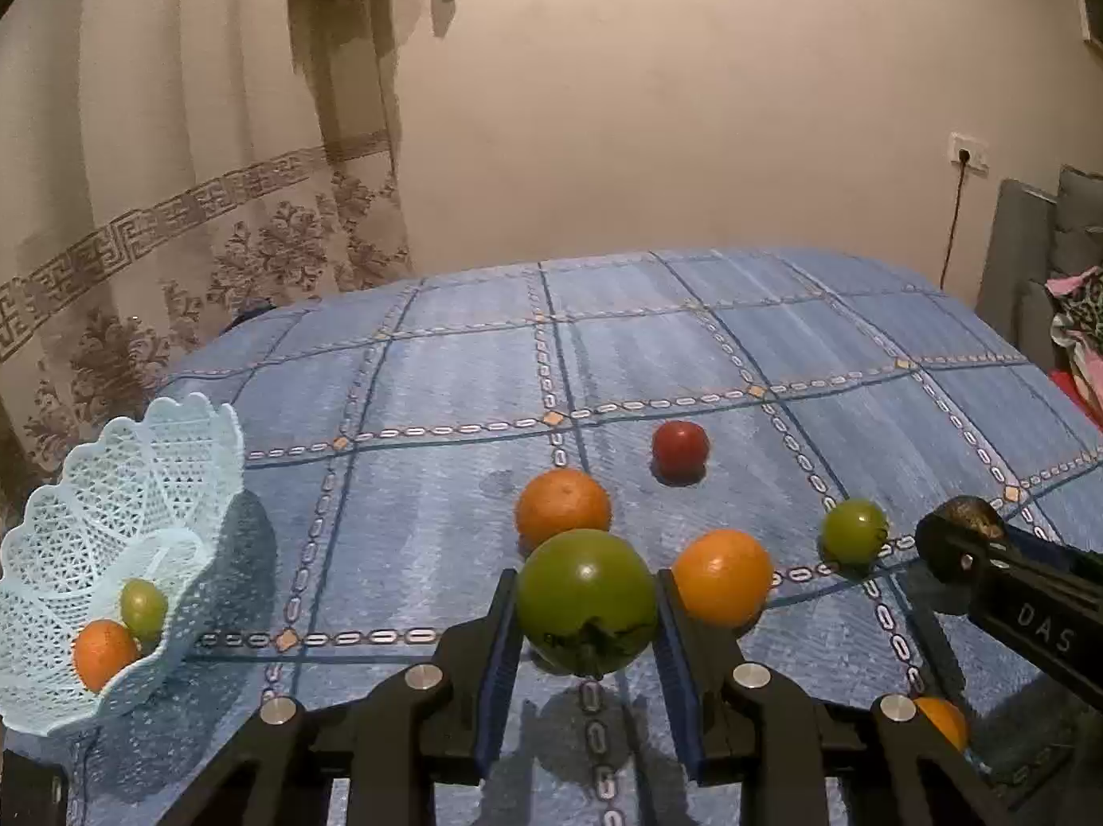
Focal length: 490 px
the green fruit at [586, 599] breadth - 3.1 cm
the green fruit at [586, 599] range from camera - 9.7 cm
